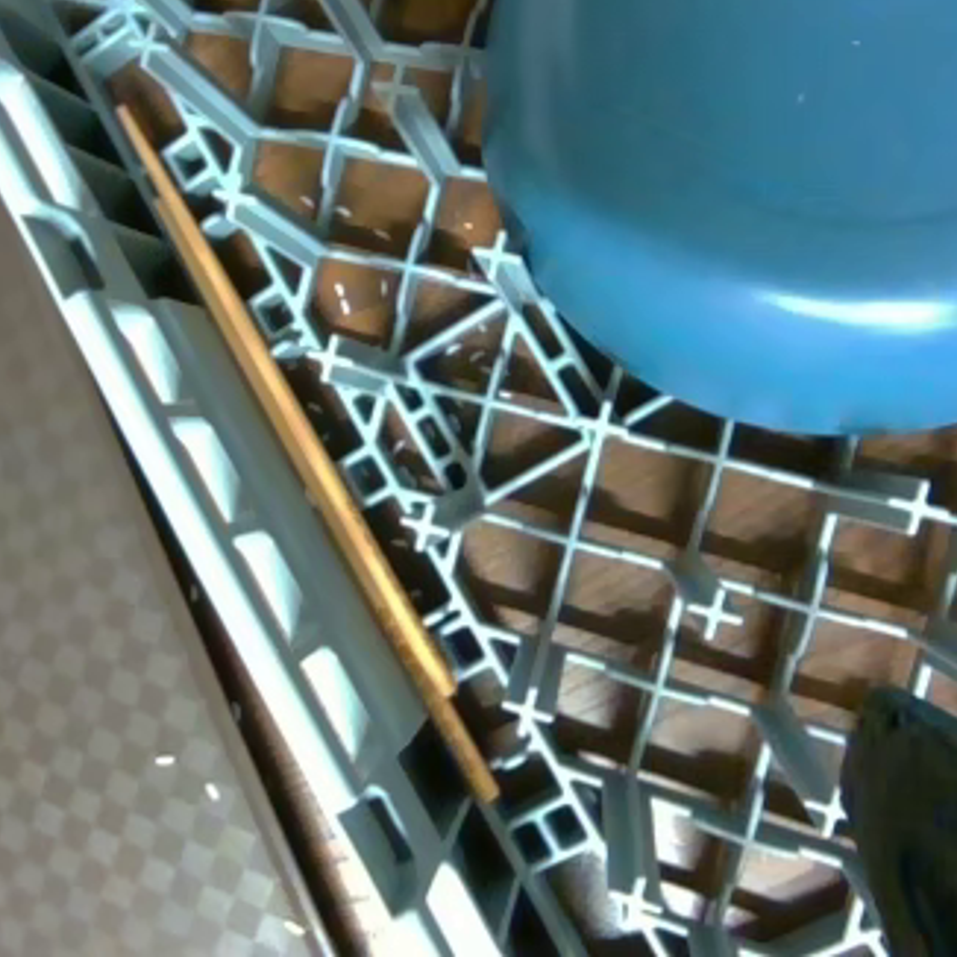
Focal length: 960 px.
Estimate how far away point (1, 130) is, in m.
0.28
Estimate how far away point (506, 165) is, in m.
0.26
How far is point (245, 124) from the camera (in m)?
0.34
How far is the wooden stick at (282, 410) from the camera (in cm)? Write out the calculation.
True size ≈ 27.6 cm
Opposite edges: (118, 115), (495, 793)
Size in the image = √((495 - 118)² + (793 - 115)²) = 776 px
Depth = focal length · true size / size in the image = 960 · 27.6 / 776 = 34.1 cm
